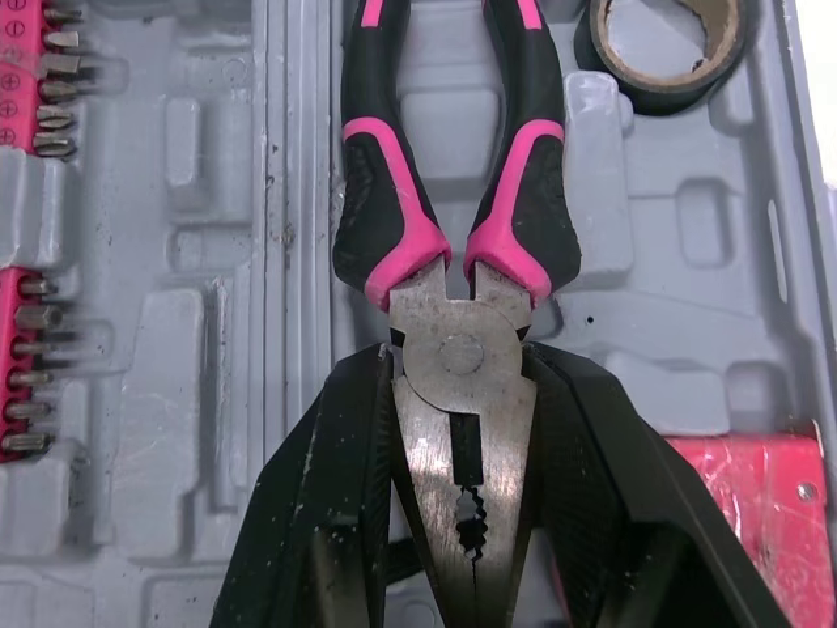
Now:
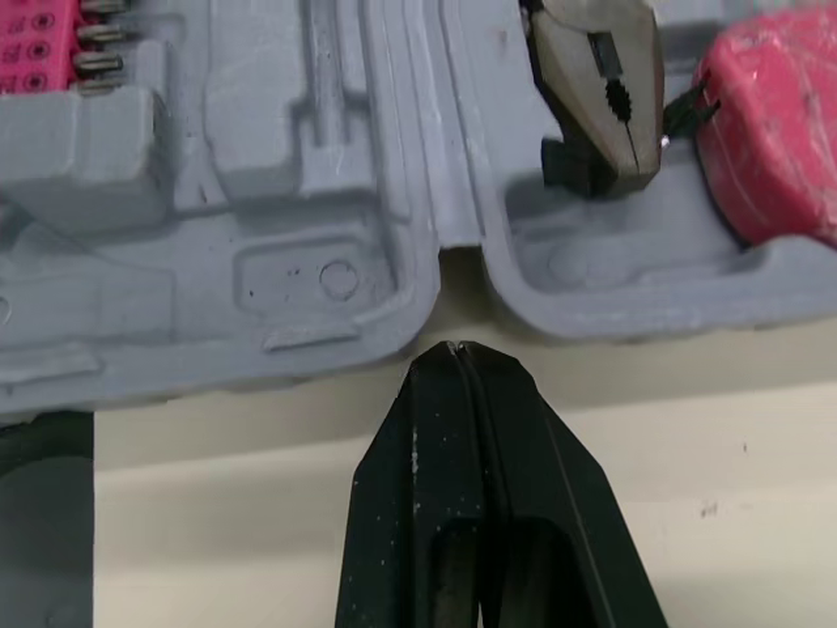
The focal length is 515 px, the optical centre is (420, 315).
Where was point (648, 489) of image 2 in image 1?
out of view
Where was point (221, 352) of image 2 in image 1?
out of view
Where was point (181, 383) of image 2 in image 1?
out of view
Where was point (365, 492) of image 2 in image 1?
on the gripper
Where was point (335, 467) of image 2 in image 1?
out of view
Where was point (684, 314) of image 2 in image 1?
out of view
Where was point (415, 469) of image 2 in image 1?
on the gripper
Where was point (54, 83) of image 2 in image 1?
out of view
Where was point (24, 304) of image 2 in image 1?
out of view
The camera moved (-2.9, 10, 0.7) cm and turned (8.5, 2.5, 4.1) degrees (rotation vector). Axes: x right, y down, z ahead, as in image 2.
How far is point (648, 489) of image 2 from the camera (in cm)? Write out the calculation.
Same point in image 1: out of view, so can't triangulate
Depth ≈ 9.7 cm
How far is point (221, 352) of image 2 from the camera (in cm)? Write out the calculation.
Same point in image 1: out of view, so can't triangulate
Depth ≈ 8.8 cm
